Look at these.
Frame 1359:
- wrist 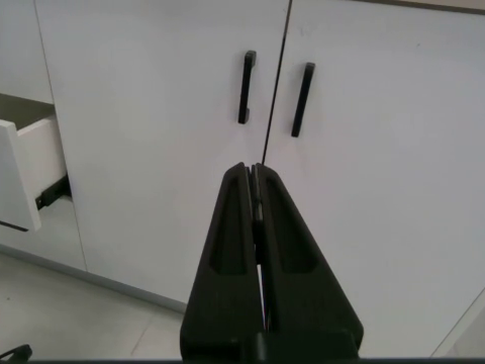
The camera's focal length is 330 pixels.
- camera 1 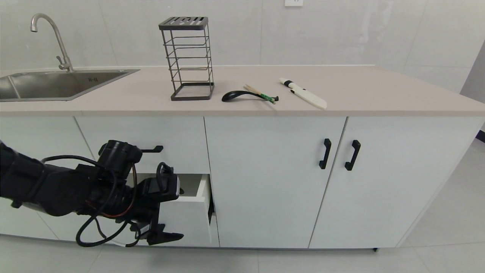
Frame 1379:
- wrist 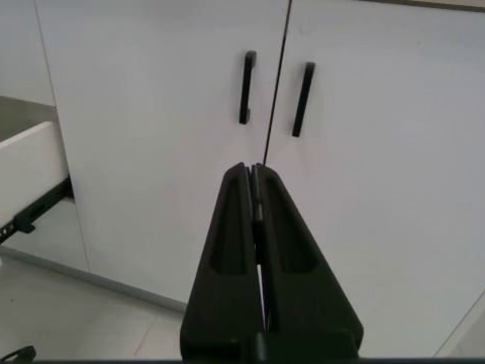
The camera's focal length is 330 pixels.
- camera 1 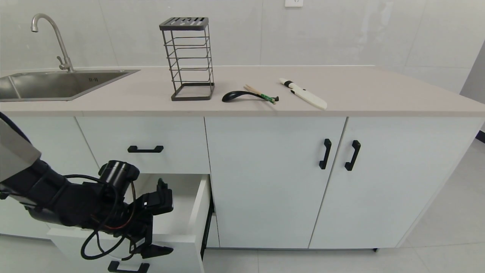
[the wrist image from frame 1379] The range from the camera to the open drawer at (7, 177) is 20.7 in.
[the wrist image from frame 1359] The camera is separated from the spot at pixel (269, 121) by 20.6 in.
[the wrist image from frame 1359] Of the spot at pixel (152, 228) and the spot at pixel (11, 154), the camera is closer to the spot at pixel (11, 154).
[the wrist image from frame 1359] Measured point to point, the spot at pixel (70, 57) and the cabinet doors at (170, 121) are 7.8 in apart.
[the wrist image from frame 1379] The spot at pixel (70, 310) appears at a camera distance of 31.0 in.
